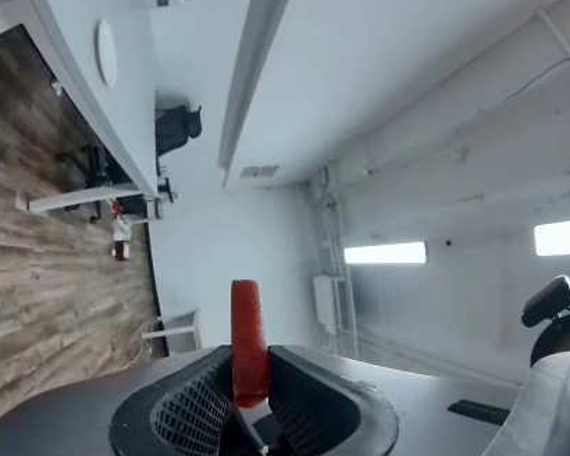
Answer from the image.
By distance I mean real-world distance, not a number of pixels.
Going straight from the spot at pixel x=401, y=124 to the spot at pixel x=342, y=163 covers 1.08 m.
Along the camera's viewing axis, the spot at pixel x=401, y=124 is 2.10 m out.
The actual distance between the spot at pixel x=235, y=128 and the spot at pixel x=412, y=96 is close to 1.81 m.
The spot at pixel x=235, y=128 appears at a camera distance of 2.11 m.
